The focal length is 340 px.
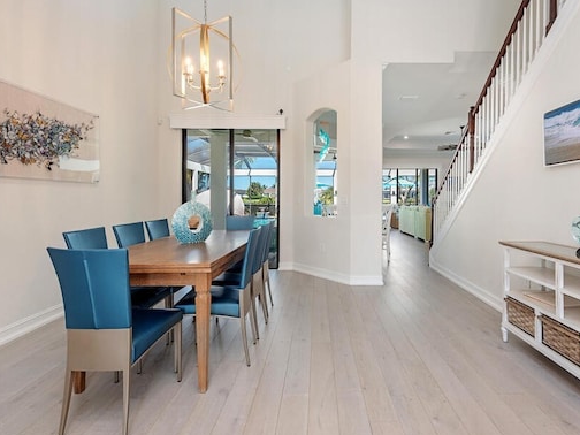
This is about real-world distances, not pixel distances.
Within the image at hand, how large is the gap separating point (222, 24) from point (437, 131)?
6.33 m

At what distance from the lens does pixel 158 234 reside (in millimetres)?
3902

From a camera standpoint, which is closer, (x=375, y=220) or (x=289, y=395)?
(x=289, y=395)

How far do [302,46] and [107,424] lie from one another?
5312 millimetres

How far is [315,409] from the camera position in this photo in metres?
1.95

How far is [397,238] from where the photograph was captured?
401 inches

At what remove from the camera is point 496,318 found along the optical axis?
3208 millimetres

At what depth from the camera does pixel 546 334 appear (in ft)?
7.17

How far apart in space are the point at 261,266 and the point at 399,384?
62.5 inches

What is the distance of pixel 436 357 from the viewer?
2485 mm

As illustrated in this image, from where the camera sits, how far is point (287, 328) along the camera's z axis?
124 inches

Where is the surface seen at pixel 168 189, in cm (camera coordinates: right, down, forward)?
(-194, -47, 578)

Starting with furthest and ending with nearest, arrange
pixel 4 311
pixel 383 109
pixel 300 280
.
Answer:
pixel 383 109, pixel 300 280, pixel 4 311

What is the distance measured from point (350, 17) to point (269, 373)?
4.68 m

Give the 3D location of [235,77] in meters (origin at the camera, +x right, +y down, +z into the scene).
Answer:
(-0.88, -2.30, 5.65)

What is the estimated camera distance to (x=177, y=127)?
5.57 metres

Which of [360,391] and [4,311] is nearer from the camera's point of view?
[360,391]

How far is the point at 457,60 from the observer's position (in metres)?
4.56

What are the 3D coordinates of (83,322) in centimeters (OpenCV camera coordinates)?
(-100, 51, 182)

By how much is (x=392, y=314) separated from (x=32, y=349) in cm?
305

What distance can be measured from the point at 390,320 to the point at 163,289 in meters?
2.07

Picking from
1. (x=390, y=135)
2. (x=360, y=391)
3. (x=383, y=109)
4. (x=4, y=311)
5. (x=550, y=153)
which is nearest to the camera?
(x=360, y=391)

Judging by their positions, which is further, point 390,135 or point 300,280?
point 390,135
